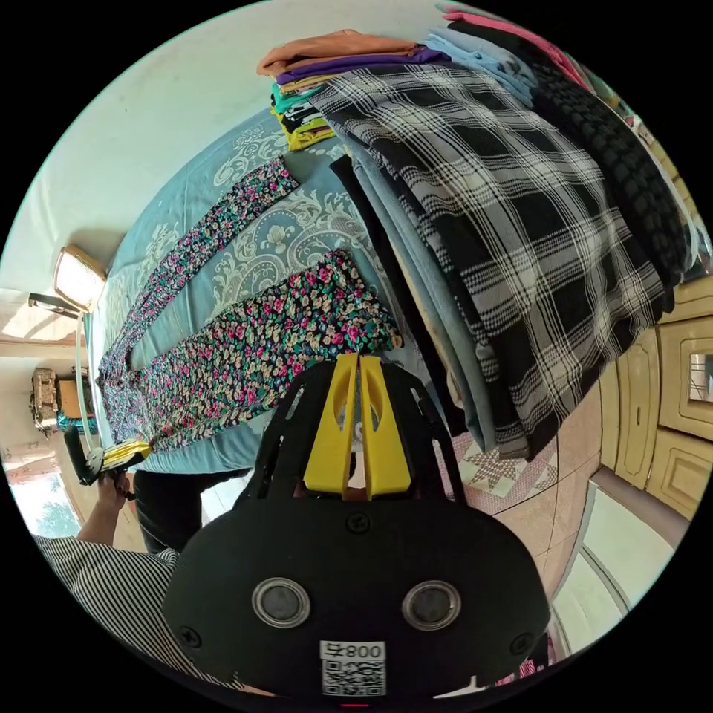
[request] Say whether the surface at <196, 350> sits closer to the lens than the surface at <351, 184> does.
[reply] nope
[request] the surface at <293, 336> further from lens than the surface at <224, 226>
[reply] nope
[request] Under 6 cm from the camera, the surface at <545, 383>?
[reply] nope
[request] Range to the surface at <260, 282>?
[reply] That's 27.4 cm.
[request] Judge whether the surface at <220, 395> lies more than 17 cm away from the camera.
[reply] yep
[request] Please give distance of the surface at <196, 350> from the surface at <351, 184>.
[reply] ~33.3 cm
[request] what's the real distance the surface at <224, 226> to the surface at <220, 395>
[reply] The distance is about 30.2 cm.
